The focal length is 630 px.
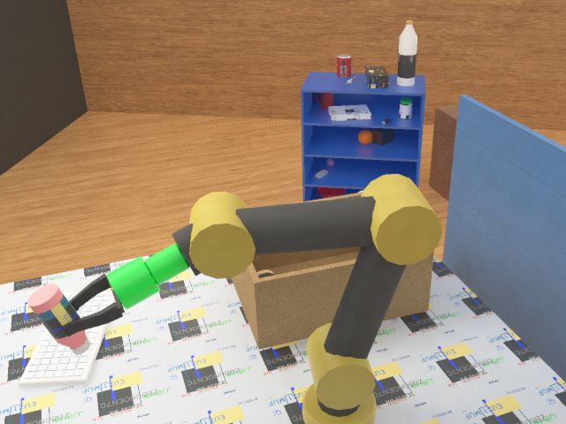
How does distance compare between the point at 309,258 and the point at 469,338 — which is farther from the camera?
the point at 309,258

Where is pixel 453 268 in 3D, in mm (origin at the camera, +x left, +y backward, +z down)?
(-545, -1991, 180)

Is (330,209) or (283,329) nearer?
(330,209)

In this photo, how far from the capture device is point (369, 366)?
106.7cm

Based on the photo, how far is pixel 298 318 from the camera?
133.1cm

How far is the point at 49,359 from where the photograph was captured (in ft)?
4.315

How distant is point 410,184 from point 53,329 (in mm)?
592

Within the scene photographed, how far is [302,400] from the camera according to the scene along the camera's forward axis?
1.161 meters

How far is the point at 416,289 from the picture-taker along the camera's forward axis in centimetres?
138.8

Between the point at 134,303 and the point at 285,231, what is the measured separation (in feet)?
0.860

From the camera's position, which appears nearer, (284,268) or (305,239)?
(305,239)

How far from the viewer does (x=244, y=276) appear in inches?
53.61

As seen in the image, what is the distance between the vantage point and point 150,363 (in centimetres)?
131.5

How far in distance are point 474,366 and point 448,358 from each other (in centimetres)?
5.4

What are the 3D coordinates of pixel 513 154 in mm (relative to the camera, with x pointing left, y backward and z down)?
(-592, -1592, -149)

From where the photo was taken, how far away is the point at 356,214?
96.0cm

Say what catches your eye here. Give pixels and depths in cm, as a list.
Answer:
- bottle (57, 316): 96.4 cm

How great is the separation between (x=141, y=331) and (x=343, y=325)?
55.7 centimetres
